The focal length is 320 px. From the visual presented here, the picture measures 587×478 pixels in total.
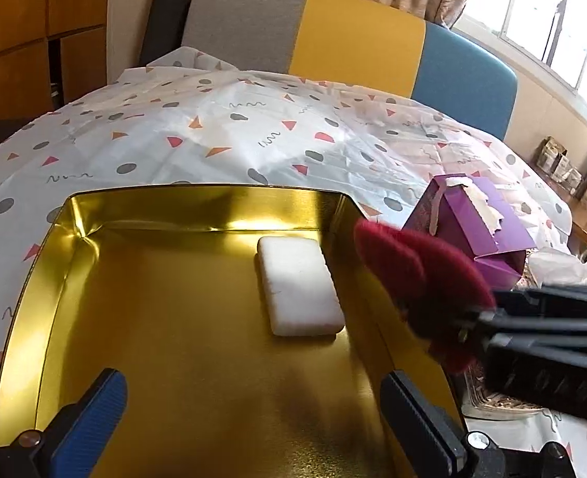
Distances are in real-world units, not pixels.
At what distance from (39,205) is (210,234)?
22.9 centimetres

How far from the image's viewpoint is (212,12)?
0.848 meters

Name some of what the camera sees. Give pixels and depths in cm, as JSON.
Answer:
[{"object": "desk", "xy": [203, 132], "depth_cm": 47.6}, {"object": "gold tray", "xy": [48, 279], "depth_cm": 19.8}]

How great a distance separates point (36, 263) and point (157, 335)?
0.363 ft

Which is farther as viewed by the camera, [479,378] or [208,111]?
[208,111]

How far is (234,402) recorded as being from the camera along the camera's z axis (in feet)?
0.632

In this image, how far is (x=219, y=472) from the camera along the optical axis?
0.154 m

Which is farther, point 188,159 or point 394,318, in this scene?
point 188,159

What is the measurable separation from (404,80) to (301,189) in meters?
0.810

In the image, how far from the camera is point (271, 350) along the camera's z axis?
23.1 centimetres

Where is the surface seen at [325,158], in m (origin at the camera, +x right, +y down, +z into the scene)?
(0.054, -0.131, 0.511)

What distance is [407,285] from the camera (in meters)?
0.151

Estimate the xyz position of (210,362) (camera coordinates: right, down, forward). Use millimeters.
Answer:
(-59, 88, 211)

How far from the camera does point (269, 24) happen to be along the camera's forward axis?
85.2 centimetres

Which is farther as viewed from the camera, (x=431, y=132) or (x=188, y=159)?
(x=431, y=132)

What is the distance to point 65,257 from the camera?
23.5cm

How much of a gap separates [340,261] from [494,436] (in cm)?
23.9

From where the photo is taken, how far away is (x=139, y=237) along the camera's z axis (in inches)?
11.36
